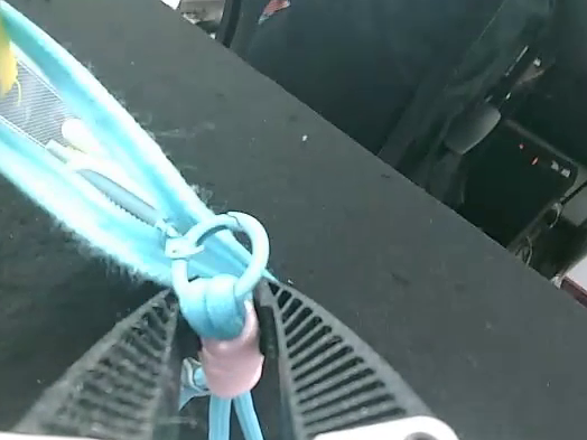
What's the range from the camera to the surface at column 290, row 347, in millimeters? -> The surface at column 290, row 347 lies at roughly 105 millimeters from the camera.
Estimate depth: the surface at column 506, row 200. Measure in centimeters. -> The surface at column 506, row 200 is at a depth of 152.1 centimeters.
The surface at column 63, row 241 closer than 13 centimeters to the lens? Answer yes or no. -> No.
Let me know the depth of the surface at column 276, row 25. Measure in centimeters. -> The depth of the surface at column 276, row 25 is 71.1 centimeters.
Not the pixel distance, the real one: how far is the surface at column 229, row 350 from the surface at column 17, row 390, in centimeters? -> distance from the surface at column 229, row 350 to the surface at column 17, row 390 is roughly 16.2 centimeters
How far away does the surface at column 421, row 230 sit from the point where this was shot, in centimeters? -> Along the camera's viewing axis, the surface at column 421, row 230 is 42.3 centimeters out.
